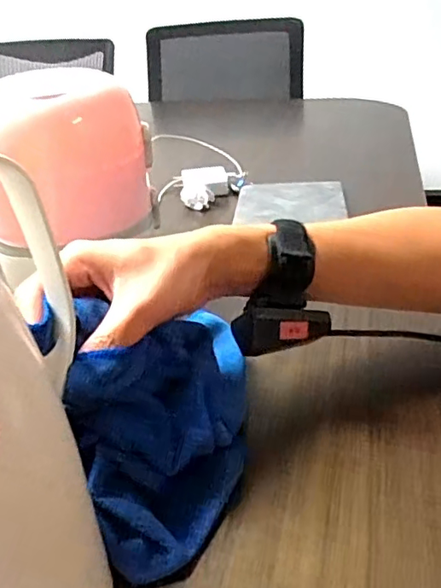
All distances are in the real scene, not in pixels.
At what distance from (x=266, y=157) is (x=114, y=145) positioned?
0.891 meters

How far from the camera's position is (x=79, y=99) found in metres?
0.483

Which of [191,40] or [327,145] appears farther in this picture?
[191,40]

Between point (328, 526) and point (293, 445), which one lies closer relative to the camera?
point (328, 526)

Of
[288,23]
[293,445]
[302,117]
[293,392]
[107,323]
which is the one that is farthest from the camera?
[288,23]

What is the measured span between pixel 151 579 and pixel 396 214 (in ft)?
0.961

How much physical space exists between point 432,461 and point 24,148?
40.1cm

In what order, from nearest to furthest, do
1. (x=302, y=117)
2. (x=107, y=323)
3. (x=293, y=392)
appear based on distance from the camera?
(x=107, y=323), (x=293, y=392), (x=302, y=117)

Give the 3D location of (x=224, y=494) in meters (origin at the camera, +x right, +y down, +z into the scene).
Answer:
(0.002, 0.124, 0.363)

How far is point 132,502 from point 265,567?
8.2 cm

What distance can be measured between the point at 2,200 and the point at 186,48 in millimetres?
1354

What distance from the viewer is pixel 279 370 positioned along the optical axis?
489 mm

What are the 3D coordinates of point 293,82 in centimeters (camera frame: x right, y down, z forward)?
(24.0, -70.5, 182.8)

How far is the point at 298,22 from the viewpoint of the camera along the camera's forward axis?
152.6 cm

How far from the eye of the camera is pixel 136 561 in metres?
0.324

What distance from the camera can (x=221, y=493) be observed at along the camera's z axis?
363mm

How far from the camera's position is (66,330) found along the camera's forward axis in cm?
29.7

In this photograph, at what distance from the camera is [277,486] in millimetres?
379

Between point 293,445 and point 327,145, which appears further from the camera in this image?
point 327,145

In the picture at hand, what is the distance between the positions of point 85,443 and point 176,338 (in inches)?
3.68

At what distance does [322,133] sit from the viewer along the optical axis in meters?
1.332

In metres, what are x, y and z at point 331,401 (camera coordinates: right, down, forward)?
(0.086, 0.083, 0.453)

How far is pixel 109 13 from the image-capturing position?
155.7 centimetres
